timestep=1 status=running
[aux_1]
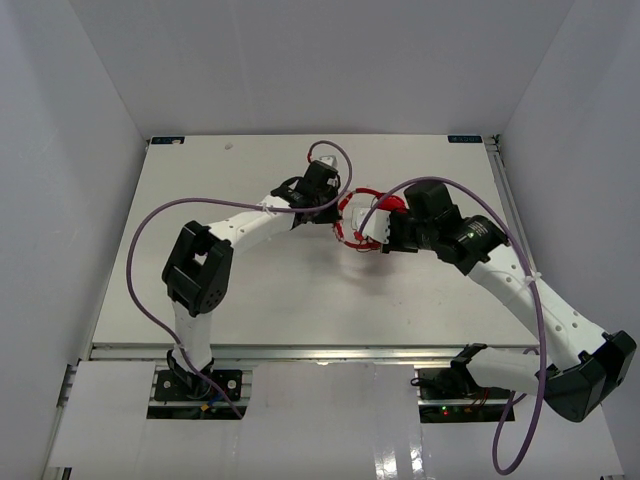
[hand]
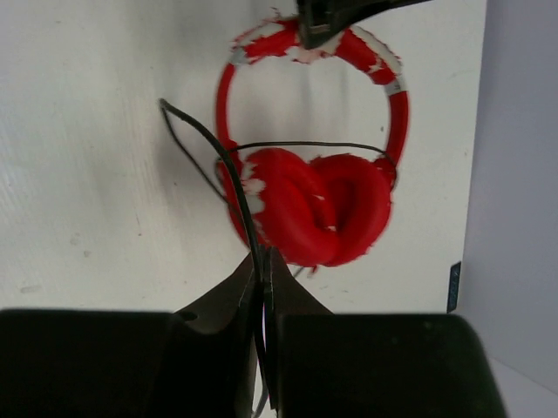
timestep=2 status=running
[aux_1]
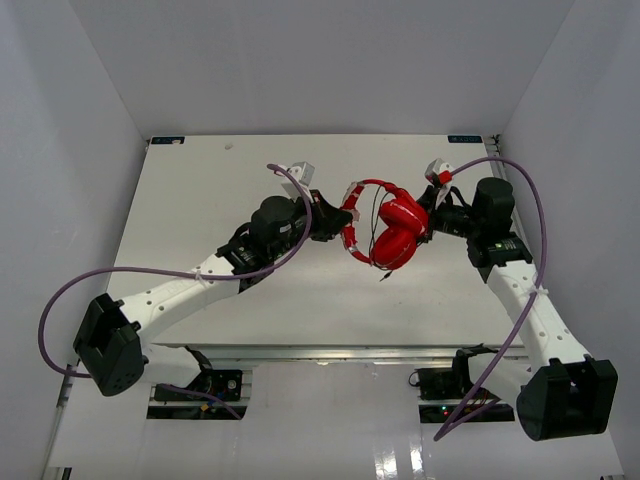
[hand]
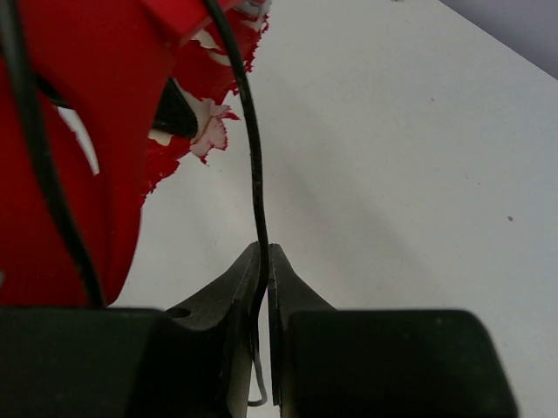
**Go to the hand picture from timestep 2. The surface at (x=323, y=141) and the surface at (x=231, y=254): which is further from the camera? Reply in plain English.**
That's the surface at (x=323, y=141).

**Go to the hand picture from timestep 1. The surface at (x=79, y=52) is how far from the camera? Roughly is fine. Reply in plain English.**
The surface at (x=79, y=52) sits about 27 cm away.

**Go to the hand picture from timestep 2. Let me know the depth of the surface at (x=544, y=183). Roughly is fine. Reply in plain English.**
About 42 cm from the camera.

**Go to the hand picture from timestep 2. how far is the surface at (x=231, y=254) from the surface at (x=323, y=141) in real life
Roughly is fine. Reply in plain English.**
Estimated: 21 cm.

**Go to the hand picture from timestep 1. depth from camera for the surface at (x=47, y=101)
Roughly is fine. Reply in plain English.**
27 cm.

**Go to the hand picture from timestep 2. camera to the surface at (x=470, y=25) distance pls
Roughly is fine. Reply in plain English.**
Roughly 57 cm.

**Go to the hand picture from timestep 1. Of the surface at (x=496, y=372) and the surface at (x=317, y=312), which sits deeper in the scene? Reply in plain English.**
The surface at (x=496, y=372) is more distant.

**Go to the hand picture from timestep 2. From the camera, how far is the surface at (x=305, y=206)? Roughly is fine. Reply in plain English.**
Depth: 44 cm.

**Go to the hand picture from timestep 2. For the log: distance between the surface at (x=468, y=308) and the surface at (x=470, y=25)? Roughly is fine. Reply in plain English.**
Around 48 cm.

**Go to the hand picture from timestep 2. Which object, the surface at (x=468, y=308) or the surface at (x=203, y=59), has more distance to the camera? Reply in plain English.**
The surface at (x=468, y=308) lies farther out.

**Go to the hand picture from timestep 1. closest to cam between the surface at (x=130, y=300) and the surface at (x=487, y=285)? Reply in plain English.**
It's the surface at (x=130, y=300).

